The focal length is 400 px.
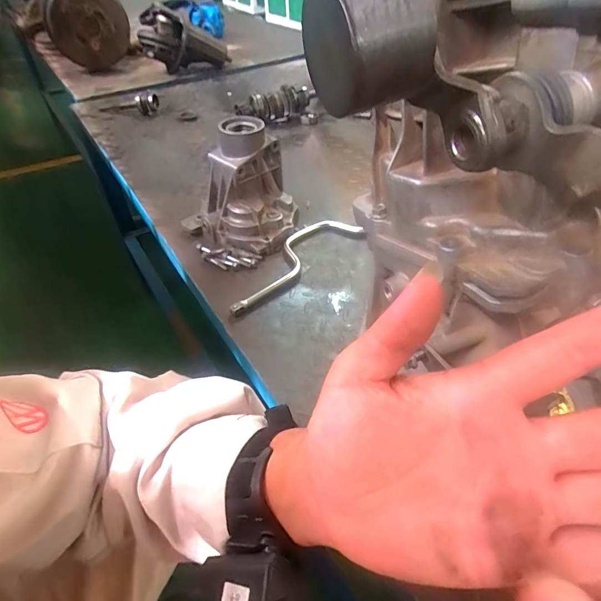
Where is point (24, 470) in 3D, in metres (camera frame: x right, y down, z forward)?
(-0.171, 0.106, 0.248)

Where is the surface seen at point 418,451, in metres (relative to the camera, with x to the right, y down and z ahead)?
(0.051, 0.065, 0.172)

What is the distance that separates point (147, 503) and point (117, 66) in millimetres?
1386

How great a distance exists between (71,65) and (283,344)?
1.241m

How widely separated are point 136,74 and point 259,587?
1350 mm

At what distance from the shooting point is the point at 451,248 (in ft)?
0.915

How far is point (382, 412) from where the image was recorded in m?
0.175

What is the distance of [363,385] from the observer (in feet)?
0.598

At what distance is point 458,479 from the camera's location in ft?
0.546

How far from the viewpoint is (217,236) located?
652mm

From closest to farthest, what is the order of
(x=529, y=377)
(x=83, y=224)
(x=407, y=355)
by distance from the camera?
(x=529, y=377) → (x=407, y=355) → (x=83, y=224)

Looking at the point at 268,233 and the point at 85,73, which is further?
the point at 85,73

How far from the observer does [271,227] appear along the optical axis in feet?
2.114

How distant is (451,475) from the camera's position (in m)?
0.168

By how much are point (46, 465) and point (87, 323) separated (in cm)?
152.2

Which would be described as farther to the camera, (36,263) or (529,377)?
(36,263)

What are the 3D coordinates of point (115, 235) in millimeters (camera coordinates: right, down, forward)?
(-669, -234, 1444)

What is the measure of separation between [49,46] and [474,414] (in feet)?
5.475

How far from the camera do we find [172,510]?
9.95 inches

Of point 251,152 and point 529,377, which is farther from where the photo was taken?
point 251,152

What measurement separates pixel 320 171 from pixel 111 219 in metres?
0.914

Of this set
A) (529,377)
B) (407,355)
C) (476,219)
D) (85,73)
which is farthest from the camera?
(85,73)

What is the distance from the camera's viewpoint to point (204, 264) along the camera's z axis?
2.072ft
